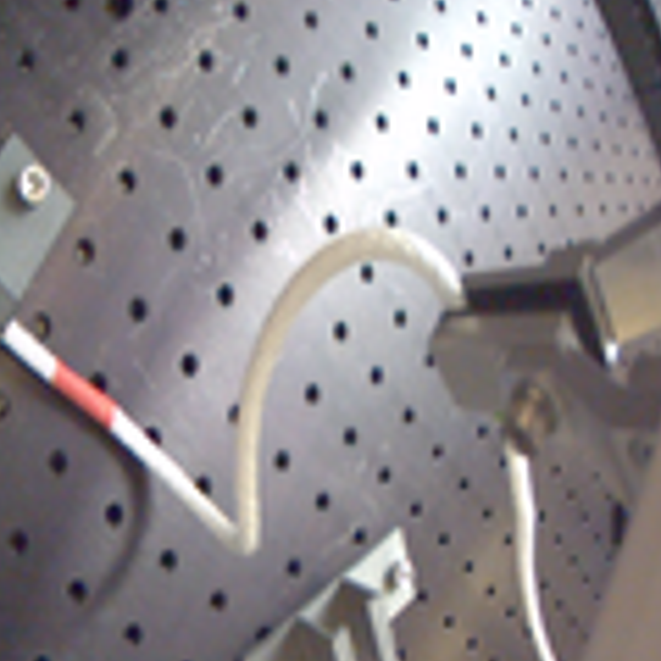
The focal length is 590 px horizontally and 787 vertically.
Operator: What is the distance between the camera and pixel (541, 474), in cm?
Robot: Around 33.6 cm
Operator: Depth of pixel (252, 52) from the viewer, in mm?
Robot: Around 224 mm
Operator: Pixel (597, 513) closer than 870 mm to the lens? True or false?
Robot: True
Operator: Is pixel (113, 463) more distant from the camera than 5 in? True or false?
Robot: True
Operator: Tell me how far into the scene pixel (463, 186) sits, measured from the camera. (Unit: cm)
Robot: Around 29.5 cm
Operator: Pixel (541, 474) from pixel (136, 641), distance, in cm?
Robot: Around 24.5 cm
